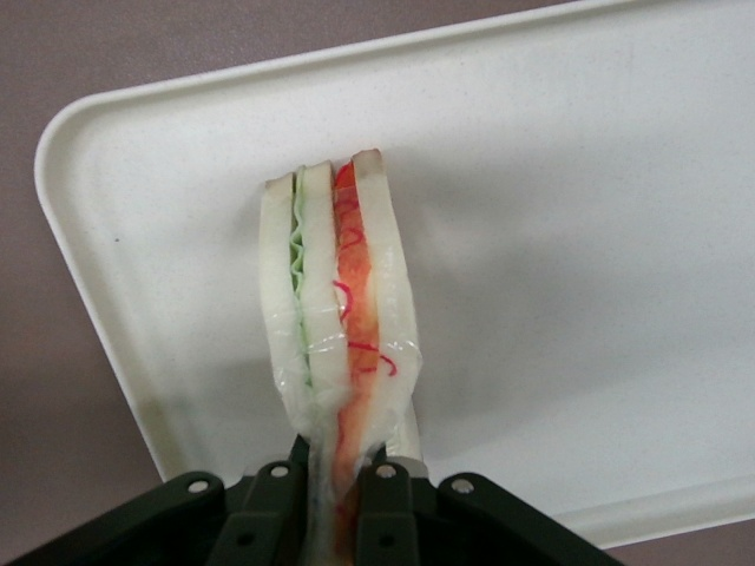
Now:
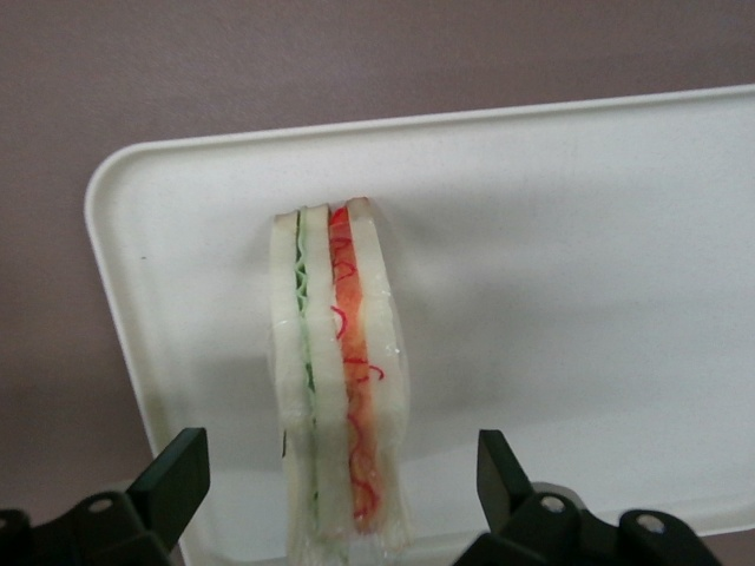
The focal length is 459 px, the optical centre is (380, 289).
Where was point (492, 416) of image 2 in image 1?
[542, 394]
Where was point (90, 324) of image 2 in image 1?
[65, 324]
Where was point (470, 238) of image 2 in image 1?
[504, 183]
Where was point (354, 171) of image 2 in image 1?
[358, 111]
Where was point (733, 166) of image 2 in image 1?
out of view
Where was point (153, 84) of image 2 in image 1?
[99, 20]
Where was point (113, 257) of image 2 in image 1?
[80, 242]
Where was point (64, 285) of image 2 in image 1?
[29, 281]
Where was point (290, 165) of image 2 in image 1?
[279, 110]
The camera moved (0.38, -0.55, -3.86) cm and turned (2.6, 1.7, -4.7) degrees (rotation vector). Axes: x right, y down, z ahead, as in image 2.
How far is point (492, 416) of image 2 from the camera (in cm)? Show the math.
Match in image 1: (542, 394)
Lens distortion: small
Corrected for the turn = (542, 394) rotated by (-2.6, -1.7, 4.7) degrees = (519, 427)
Disparity in x = 519 - 492 = 27 px
Pixels from centre = 519 - 380 = 139 px
Depth = (focal length · move right - pixels from centre · move ahead) / disparity = (459 · 0.38 - 139 · (-3.86)) / 27 = (174.42 - (-536.54)) / 27 = 710.96 / 27 = 26.3 cm
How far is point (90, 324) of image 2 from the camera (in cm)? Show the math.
Match in image 1: (65, 324)
Lens distortion: small
Corrected for the turn = (65, 324) rotated by (-2.6, -1.7, 4.7) degrees = (41, 319)
Disparity in x = 41 - 90 = -49 px
Pixels from centre = 41 - 380 = -339 px
Depth = (focal length · move right - pixels from centre · move ahead) / disparity = (459 · 0.38 - (-339) · (-3.86)) / (-49) = (174.42 - 1308.54) / (-49) = -1134.12 / (-49) = 23.1 cm
